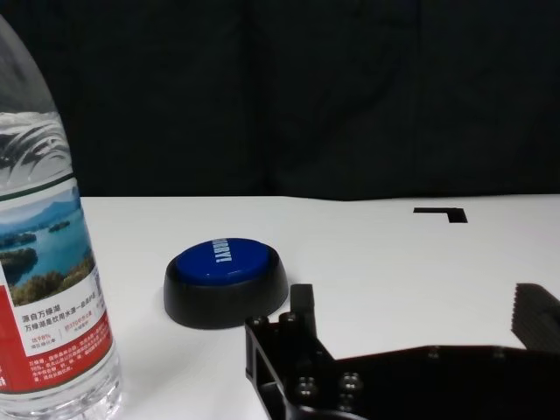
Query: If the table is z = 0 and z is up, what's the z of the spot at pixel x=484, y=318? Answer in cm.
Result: About 0.0 cm
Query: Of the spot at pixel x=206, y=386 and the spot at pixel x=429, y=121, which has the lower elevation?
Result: The spot at pixel x=206, y=386
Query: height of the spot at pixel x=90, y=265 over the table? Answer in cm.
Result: About 8.2 cm
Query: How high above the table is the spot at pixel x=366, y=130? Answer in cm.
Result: About 7.6 cm
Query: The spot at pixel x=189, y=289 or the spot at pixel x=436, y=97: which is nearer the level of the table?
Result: The spot at pixel x=189, y=289
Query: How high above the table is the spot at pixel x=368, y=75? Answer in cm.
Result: About 13.0 cm
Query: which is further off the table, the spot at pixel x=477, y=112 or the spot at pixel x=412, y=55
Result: The spot at pixel x=412, y=55
